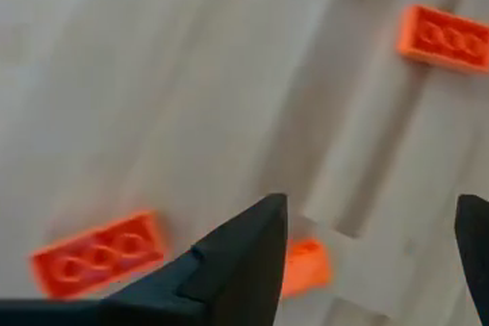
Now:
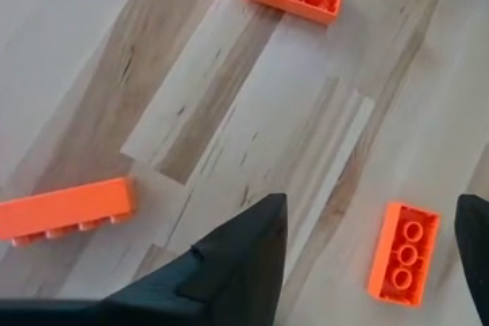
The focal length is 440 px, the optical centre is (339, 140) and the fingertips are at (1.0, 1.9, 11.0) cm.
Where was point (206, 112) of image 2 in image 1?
[372, 170]
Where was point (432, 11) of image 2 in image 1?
out of view
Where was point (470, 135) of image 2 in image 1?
out of view
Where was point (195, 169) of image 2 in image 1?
[366, 225]
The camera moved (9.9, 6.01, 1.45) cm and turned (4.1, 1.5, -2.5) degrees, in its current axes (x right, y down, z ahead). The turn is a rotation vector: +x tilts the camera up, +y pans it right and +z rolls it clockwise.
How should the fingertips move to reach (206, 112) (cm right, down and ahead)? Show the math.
Same point in image 1: (372, 170)
Lens distortion: small
With the camera's turn undone = (372, 170) rotated by (-4.1, -1.5, 2.5) degrees = (359, 203)
Parallax in x = 359 − 206 = 153 px
Pixels from centre = 359 − 339 = 20 px
Depth = (focal length × move right − pixels from centre × move ahead) ÷ parallax = (440 × 9.9 − 20 × 1.45) ÷ 153 = (4356 − 29) ÷ 153 = 4327 ÷ 153 = 28.3 cm
Right of the camera = (x − centre x) × depth ÷ focal length = (206 − 339) × 28.3 ÷ 440 = -8.6 cm
Down from the camera = (y − centre y) × depth ÷ focal length = (112 − 140) × 28.3 ÷ 440 = -1.8 cm
Offset = (right, down, depth) − fingertips = (-8.6, -1.8, 28.3) − (1.0, 1.9, 11.0) = (-9.6, -3.7, 17.3) cm
Between the fingers? no
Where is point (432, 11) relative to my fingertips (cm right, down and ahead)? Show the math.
Same point in image 1: out of view, so can't triangulate
Depth by eye ≈ 33.5 cm
Right of the camera = (x − centre x) × depth ÷ focal length = (432 − 339) × 33.5 ÷ 440 = 7.1 cm
Down from the camera = (y − centre y) × depth ÷ focal length = (11 − 140) × 33.5 ÷ 440 = -9.8 cm
Offset = (right, down, depth) − fingertips = (7.1, -9.8, 33.5) − (1.0, 1.9, 11.0) = (6.1, -11.7, 22.5) cm
Between the fingers? no
